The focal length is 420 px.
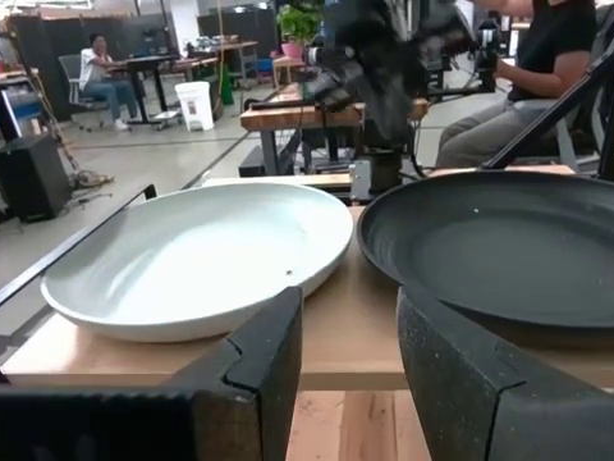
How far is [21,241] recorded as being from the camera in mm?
3090

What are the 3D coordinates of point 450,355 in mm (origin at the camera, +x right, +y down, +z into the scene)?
(25, 22, 72)

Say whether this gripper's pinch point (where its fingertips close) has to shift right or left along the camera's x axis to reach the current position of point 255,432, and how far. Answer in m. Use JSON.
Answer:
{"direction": "left", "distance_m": 0.020}

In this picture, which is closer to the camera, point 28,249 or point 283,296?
point 283,296

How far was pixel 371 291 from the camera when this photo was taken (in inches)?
9.66

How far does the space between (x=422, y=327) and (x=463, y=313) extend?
11.2 centimetres

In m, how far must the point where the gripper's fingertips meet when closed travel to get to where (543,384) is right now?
0.055

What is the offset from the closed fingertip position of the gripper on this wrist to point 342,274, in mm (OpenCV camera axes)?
(10, 9, 158)

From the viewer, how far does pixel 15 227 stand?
3387 millimetres

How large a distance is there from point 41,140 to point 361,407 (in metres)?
3.866

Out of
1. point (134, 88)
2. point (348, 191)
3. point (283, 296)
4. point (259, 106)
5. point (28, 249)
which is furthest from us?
point (134, 88)

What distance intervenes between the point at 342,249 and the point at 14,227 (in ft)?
12.934

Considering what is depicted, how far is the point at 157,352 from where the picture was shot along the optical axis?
0.706 feet

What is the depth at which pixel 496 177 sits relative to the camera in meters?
0.336

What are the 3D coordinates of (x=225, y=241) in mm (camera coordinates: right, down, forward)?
(-65, 9, 336)

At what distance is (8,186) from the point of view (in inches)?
130.59

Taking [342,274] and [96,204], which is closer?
[342,274]

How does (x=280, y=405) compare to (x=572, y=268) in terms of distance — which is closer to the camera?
(x=280, y=405)

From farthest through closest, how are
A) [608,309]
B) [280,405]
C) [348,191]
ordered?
[348,191], [608,309], [280,405]

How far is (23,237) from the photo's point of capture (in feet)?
10.384

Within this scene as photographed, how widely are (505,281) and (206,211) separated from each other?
0.804 ft

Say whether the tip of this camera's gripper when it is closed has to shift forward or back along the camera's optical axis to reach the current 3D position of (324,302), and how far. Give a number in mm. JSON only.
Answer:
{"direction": "forward", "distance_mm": 132}

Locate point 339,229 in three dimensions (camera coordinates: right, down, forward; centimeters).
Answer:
(2.3, 0.0, 28.9)

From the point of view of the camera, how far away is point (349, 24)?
0.425 meters

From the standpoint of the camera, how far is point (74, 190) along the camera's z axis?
3936 mm

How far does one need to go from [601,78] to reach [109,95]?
5778 millimetres

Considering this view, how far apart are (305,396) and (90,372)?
8.37 inches
